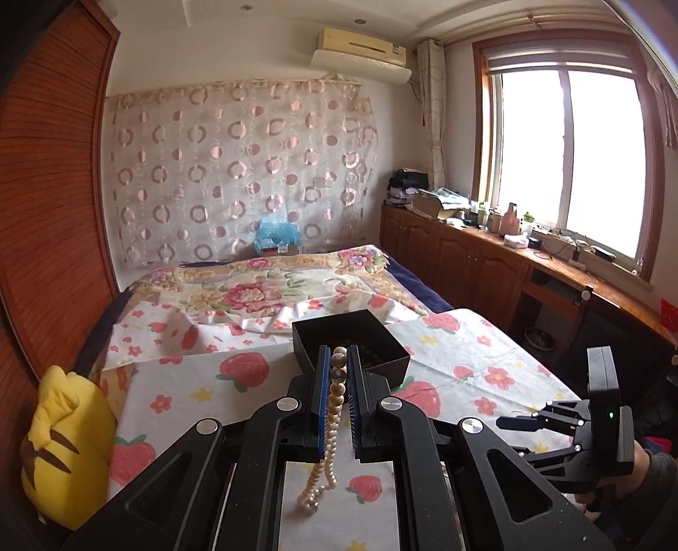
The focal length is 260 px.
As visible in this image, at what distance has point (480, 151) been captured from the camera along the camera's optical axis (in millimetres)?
1625

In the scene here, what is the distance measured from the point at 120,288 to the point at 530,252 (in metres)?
3.062

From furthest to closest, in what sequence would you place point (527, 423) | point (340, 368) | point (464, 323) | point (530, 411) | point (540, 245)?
point (540, 245), point (464, 323), point (530, 411), point (527, 423), point (340, 368)

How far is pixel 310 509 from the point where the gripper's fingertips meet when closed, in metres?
0.178

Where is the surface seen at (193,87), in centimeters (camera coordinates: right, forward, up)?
(-112.6, 132.3, 154.6)

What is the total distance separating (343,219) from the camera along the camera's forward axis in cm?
224.6

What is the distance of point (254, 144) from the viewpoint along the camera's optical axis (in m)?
1.736

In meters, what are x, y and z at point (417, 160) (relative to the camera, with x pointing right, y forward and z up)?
(0.767, 2.260, 1.248)

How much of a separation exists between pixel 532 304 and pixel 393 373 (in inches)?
58.37

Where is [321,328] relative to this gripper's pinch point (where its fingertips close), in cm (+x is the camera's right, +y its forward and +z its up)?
(-2.7, 27.2, -2.7)

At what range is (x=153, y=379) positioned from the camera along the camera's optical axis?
12.18 inches

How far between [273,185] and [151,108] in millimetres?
1291

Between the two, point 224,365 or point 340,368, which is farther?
point 224,365

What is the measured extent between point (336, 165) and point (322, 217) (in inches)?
18.43

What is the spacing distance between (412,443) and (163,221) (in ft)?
7.323

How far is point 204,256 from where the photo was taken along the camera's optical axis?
194.7 centimetres

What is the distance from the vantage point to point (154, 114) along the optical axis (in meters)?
1.281

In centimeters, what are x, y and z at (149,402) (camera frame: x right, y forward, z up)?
(-26.9, 27.1, -16.1)

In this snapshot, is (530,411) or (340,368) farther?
(530,411)

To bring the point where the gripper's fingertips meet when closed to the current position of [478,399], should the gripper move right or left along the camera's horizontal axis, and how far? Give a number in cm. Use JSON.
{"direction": "right", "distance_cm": 20.4}

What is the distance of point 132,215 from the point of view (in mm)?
1544

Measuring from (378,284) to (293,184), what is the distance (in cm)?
123.7

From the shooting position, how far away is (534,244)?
129.1 centimetres

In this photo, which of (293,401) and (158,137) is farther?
(158,137)

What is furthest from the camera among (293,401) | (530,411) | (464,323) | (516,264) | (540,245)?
(540,245)

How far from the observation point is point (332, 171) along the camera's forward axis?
2043 mm

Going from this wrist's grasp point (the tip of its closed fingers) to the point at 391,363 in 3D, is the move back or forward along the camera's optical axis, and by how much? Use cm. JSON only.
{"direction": "forward", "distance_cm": 18.5}
